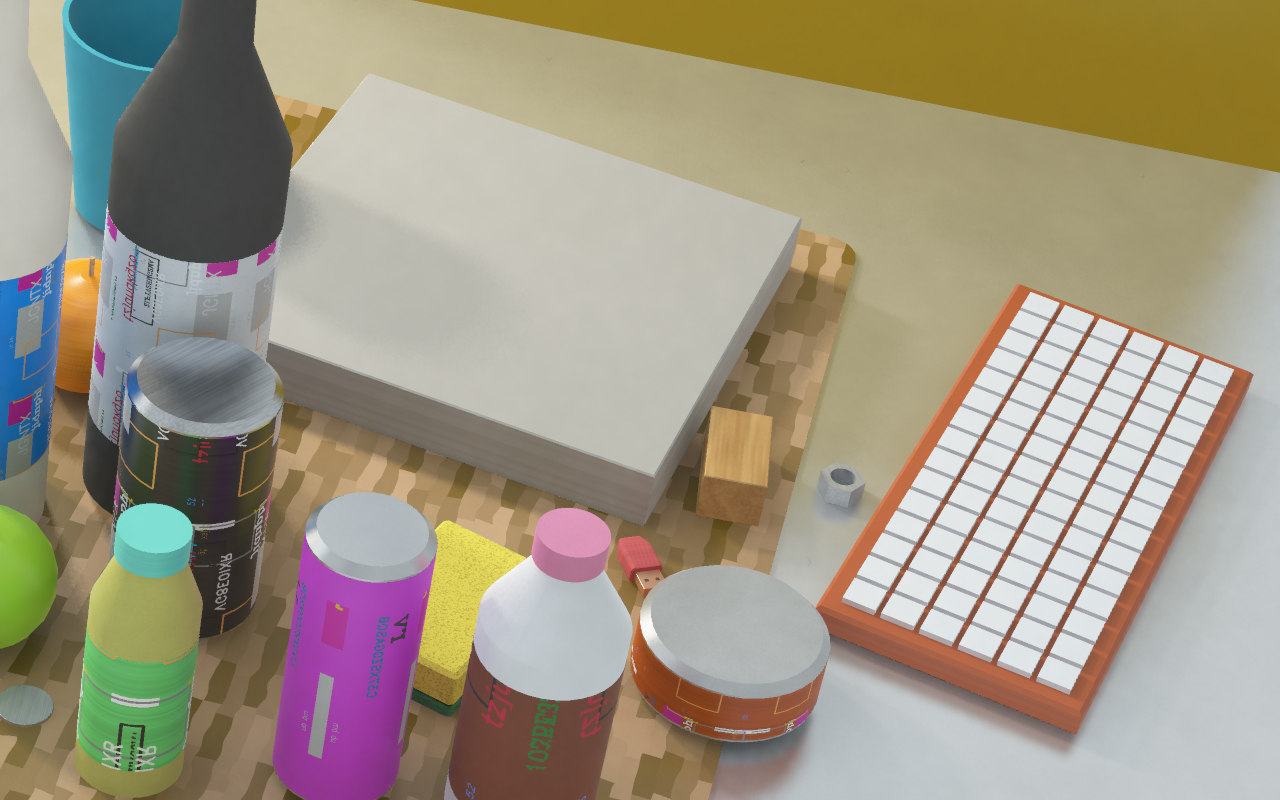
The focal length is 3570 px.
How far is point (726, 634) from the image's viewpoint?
1557 millimetres

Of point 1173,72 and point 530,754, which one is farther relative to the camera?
point 1173,72

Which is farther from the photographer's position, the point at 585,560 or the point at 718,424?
the point at 718,424

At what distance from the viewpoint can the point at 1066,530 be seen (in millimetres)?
1693

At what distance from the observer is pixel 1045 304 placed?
6.008ft

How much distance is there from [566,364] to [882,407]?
0.564 feet

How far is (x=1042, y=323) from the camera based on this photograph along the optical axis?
1.82 m

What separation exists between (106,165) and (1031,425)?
0.47 metres

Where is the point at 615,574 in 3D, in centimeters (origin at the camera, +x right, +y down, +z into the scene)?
(-1.1, 8.0, 163.0)

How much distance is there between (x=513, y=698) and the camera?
1427 millimetres

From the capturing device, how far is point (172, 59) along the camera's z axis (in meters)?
1.48

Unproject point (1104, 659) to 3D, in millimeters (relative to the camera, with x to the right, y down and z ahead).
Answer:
(211, 118, 1623)

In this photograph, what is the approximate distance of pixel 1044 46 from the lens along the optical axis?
6.813 feet

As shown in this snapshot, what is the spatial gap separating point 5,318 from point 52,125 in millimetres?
85

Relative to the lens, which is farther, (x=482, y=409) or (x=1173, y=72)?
(x=1173, y=72)

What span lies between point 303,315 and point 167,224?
198 millimetres

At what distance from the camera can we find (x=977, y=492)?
169.9 centimetres
